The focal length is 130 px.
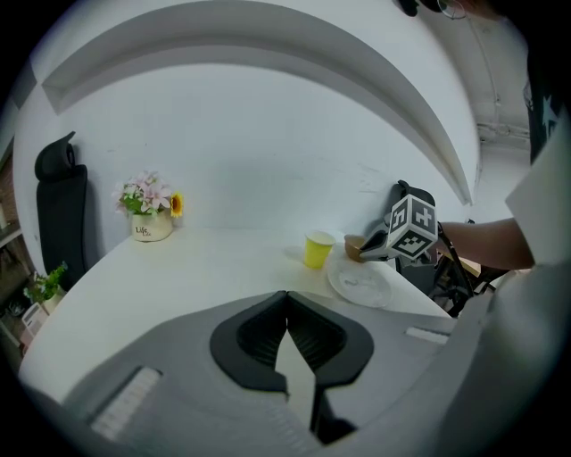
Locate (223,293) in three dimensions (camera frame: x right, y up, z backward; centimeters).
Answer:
(-10.8, -11.7, -21.0)

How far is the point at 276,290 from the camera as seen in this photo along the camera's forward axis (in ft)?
0.781

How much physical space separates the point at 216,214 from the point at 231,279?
0.902 feet

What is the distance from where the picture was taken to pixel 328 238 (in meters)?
0.319

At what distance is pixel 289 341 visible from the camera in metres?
0.151

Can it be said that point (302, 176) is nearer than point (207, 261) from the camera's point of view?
No

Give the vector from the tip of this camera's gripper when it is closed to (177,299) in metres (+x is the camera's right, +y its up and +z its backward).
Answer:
(-0.188, -0.068, -0.062)

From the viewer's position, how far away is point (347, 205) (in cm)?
57.0

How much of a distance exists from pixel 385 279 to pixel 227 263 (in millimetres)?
398

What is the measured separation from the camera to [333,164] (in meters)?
0.480

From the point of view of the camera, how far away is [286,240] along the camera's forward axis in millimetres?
438

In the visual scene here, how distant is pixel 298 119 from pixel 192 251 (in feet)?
1.709

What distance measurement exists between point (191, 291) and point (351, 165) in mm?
655

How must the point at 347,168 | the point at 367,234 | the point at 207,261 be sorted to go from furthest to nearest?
the point at 367,234, the point at 347,168, the point at 207,261

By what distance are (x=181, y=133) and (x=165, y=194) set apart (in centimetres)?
20.9

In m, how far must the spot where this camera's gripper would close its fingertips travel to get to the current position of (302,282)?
0.172

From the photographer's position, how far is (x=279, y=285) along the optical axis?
25.2 cm

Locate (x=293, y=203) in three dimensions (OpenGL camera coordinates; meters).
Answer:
(0.029, 0.084, -0.497)

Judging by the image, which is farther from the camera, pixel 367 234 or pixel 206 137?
pixel 367 234

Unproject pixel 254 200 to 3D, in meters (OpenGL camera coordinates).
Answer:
(-0.106, 0.091, -0.454)

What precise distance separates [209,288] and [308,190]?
1.434 ft

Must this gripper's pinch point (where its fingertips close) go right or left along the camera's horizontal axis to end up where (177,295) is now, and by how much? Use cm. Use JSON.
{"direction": "left", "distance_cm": 19.1}

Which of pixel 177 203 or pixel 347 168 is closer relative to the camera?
pixel 177 203

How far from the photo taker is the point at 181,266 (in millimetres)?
245

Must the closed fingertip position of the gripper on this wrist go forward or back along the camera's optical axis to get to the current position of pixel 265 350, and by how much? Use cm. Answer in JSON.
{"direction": "back", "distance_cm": 3.8}

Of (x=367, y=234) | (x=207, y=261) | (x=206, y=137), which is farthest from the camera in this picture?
(x=367, y=234)

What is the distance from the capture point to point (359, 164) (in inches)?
20.11
